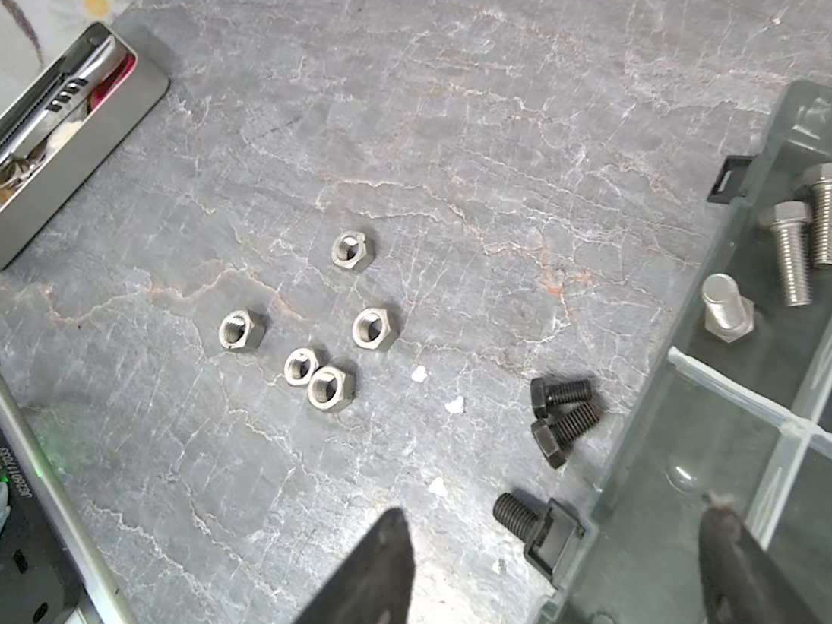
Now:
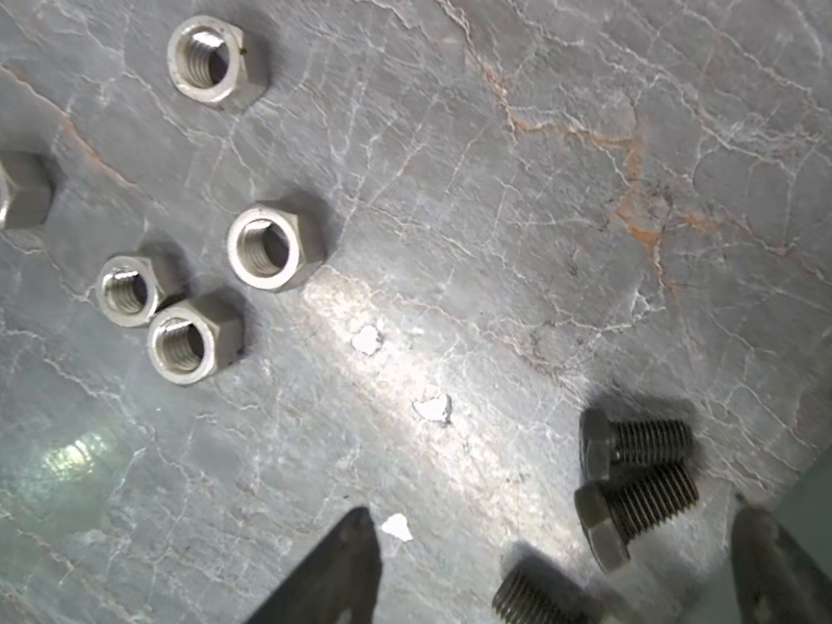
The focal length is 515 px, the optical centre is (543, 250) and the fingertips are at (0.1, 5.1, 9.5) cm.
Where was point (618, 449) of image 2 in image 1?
[551, 396]
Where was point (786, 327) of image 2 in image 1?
[633, 320]
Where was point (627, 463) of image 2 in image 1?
[558, 403]
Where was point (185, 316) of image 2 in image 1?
[328, 370]
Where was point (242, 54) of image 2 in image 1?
[365, 243]
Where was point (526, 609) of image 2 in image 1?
[511, 512]
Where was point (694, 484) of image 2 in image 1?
[596, 414]
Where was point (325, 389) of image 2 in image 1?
[397, 407]
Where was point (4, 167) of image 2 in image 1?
[248, 316]
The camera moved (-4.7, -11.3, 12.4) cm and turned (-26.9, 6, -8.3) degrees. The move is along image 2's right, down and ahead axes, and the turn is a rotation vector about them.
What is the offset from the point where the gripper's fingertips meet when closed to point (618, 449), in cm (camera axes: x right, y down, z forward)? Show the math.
In image 1: (551, 396)
Lens distortion: small
Without the rotation = (551, 396) rotated by (26.9, -6, 8.3) degrees = (493, 146)
Shift in y = 146 - 449 = -303 px
Pixels from centre = 146 - 250 = -104 px
Depth = (focal length · move down - pixels from centre · move ahead) / shift = (515 · (-11.3) - (-104) · 12.4) / (-303) = (-5819.5 - (-1289.6)) / (-303) = -4529.9 / (-303) = 15.0 cm
Right of the camera ≈ 2.2 cm
Down from the camera ≈ 5.4 cm
Offset = (right, down, depth) - fingertips = (2.2, 5.4, 15.0) - (0.1, 5.1, 9.5) = (2.1, 0.3, 5.5) cm
Between the fingers? no
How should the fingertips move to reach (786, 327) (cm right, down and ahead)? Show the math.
In image 1: (633, 320)
Lens distortion: small
Without the rotation = (633, 320) rotated by (26.9, -6, 8.3) degrees = (587, 81)
Shift in y = 81 - 327 = -246 px
Pixels from centre = 81 - 250 = -169 px
Depth = (focal length · move down - pixels from centre · move ahead) / shift = (515 · (-11.3) - (-169) · 12.4) / (-246) = (-5819.5 - (-2095.6)) / (-246) = -3723.9 / (-246) = 15.1 cm
Right of the camera ≈ 7.1 cm
Down from the camera ≈ 2.1 cm
Offset = (right, down, depth) - fingertips = (7.1, 2.1, 15.1) - (0.1, 5.1, 9.5) = (7.0, -3.0, 5.6) cm
Between the fingers? no
